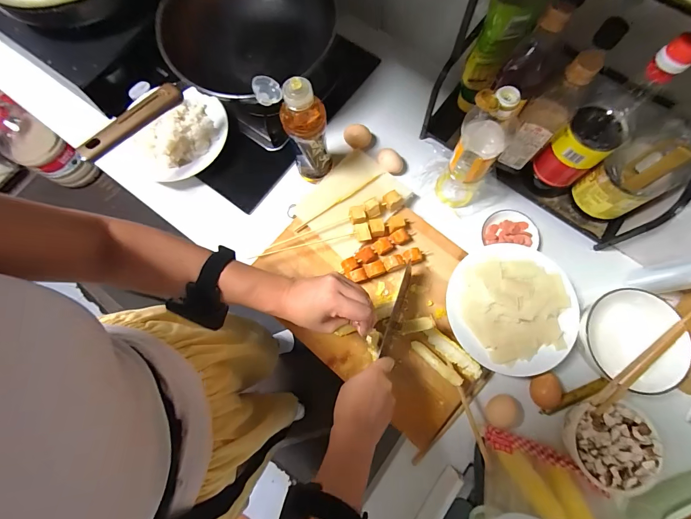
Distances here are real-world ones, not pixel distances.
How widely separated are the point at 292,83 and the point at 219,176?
0.278 meters

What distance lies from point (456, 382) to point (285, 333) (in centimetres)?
85.0

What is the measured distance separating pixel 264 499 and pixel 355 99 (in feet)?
4.315

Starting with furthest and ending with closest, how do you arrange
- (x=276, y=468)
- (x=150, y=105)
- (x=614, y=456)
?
(x=276, y=468), (x=150, y=105), (x=614, y=456)

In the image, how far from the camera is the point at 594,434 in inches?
18.13

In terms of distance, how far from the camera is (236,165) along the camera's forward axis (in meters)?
0.655

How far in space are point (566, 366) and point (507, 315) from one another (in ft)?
0.508

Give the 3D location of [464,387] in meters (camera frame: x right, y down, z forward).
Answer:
(0.195, 0.209, 0.535)

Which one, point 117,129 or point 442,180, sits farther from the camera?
point 442,180

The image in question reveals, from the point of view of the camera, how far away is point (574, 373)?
54.5cm

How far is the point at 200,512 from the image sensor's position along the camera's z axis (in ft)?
1.245

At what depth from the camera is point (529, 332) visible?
20.13 inches

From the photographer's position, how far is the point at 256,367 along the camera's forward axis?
1.990 feet

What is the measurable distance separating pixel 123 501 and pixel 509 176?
0.690 m

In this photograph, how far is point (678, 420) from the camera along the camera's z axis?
517mm

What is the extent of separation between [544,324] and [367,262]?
0.977 ft

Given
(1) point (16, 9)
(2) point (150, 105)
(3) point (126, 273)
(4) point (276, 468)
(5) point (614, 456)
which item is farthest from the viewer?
(4) point (276, 468)

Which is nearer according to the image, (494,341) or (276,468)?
(494,341)

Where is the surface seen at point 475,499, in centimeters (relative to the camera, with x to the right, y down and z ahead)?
(19.9, 36.6, 50.2)

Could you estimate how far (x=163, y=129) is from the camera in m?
0.604

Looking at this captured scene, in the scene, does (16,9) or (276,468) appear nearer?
(16,9)

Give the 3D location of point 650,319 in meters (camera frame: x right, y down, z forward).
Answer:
(0.479, 0.093, 0.507)

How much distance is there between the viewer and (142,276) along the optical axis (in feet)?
1.151
